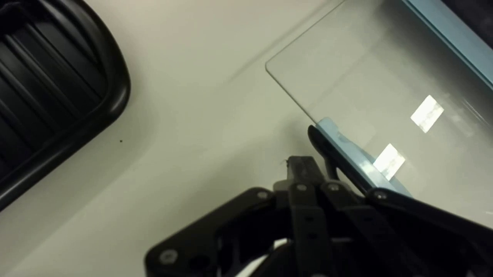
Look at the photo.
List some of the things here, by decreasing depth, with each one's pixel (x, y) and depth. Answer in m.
clear glass board: [371, 72], 0.246 m
black plastic tray: [64, 79], 0.210 m

